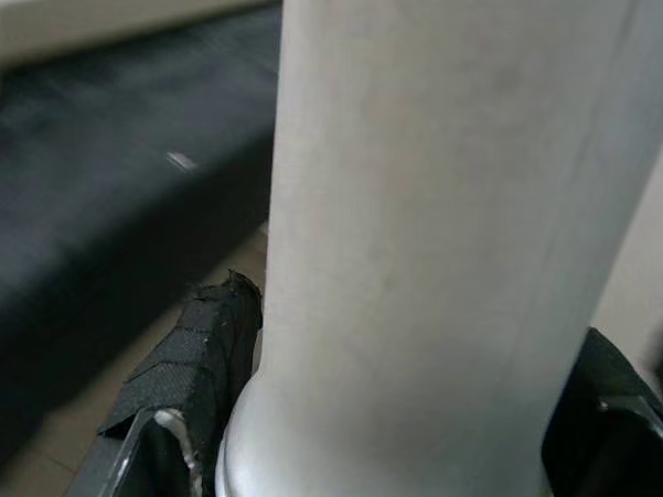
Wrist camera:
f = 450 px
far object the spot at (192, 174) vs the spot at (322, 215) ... the spot at (192, 174)
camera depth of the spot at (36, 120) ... 0.214 m
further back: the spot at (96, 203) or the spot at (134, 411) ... the spot at (96, 203)
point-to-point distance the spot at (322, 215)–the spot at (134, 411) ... 0.036 m
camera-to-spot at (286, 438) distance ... 0.061 m
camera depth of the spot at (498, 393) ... 0.056 m
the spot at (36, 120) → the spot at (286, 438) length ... 0.224 m
